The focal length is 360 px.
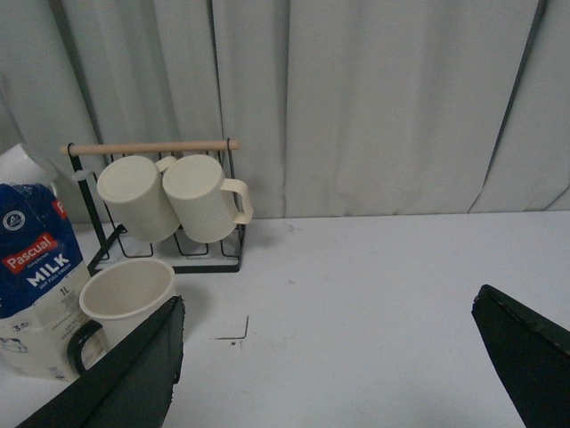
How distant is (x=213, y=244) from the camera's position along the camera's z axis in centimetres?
55.3

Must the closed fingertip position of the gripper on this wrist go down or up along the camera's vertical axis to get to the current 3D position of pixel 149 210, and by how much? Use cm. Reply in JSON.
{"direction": "up", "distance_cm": 3.2}

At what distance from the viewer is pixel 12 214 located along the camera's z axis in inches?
11.09

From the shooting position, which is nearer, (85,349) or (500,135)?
(85,349)

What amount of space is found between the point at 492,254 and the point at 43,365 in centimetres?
60.6

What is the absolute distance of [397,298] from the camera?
0.467 m

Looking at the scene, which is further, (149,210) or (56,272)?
(149,210)

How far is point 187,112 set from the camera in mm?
513

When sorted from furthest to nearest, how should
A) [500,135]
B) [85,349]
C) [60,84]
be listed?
[500,135]
[60,84]
[85,349]

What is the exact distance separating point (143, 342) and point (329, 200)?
0.558 m

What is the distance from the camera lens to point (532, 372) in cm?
7.9

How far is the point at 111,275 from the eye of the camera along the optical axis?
396 mm

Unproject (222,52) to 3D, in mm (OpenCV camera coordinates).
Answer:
(-83, -218, 462)

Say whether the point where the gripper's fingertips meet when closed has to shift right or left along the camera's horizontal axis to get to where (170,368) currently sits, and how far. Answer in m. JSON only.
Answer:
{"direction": "left", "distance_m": 0.037}

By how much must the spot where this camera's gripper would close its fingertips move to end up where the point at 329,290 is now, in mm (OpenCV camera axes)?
(53, 75, 383)

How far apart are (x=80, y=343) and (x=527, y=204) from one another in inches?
27.91

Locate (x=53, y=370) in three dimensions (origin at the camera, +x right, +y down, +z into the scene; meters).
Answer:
(-0.243, 0.160, 0.369)

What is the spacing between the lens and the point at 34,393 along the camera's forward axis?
0.362 m

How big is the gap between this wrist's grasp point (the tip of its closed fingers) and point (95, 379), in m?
0.056

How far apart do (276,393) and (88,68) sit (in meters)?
0.490

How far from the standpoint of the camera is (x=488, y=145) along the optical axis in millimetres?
547

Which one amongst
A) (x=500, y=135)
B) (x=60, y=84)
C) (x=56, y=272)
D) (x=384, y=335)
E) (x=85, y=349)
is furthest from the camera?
(x=500, y=135)

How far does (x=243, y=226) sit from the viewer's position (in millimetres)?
622

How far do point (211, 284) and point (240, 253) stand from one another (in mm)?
69

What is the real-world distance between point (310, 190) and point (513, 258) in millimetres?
330

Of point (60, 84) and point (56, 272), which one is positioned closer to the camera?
point (56, 272)

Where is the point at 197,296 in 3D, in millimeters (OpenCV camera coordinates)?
(-119, 105, 478)
